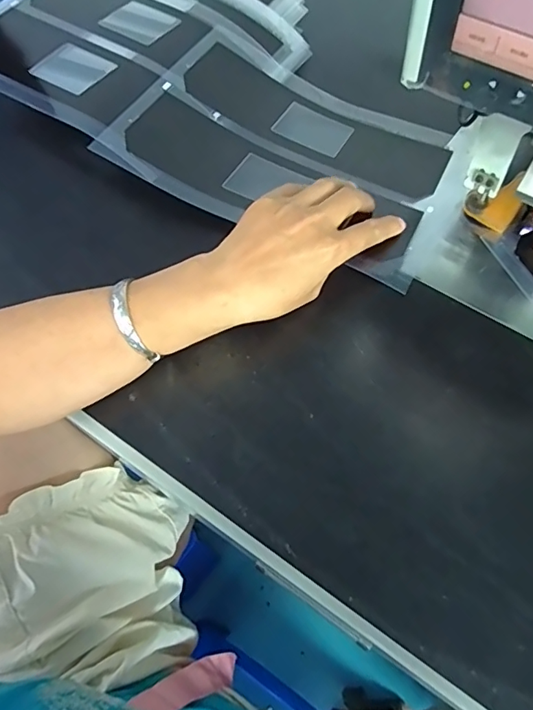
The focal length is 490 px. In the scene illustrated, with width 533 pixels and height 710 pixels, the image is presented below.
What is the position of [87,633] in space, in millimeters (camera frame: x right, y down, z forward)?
(-149, 233, 437)

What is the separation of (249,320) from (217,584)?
82.8cm

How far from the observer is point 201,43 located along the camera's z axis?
47.9 centimetres

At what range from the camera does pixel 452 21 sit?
255 millimetres

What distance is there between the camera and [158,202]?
0.44 meters

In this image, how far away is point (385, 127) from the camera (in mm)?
475

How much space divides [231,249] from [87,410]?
14.9 centimetres

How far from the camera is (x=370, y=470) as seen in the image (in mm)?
323

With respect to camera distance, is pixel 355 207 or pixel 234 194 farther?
pixel 234 194

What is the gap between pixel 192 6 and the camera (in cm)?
50.7

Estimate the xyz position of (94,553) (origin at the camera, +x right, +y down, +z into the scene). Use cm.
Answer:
(-14.6, 16.9, 44.3)

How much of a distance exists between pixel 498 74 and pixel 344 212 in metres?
0.14

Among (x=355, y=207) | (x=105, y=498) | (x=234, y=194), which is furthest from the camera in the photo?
(x=105, y=498)

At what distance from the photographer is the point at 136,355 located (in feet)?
1.11

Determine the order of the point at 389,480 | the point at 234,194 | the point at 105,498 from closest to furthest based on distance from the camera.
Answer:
the point at 389,480 < the point at 234,194 < the point at 105,498

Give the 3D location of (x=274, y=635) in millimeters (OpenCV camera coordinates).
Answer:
(20, 549, 986)

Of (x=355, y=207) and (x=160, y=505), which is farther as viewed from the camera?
(x=160, y=505)

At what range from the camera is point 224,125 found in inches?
18.21

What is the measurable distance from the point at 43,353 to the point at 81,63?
0.30 metres

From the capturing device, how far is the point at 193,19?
1.608ft

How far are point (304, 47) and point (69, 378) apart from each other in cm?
43.5

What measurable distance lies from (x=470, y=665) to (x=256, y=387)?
210 millimetres
